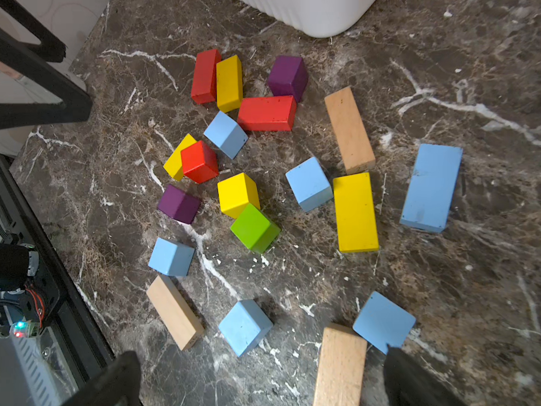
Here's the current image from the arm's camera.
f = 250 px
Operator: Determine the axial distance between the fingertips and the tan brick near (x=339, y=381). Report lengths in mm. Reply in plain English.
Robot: The axial distance from the jaws to the tan brick near (x=339, y=381) is 46 mm.
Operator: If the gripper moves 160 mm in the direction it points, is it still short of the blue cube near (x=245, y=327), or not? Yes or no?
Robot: no
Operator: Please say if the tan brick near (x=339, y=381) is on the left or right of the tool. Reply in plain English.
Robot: The lateral correction needed for the tan brick near (x=339, y=381) is to the right.
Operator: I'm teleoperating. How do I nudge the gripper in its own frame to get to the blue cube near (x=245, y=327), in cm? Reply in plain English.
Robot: The hand-frame displacement from the fingertips to the blue cube near (x=245, y=327) is 1.4 cm left, 7.8 cm down and 8.5 cm forward.
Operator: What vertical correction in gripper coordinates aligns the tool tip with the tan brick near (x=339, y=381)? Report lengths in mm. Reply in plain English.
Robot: For the arm to point straight at the tan brick near (x=339, y=381), its up/down shift in the end effector's frame is 82 mm down.
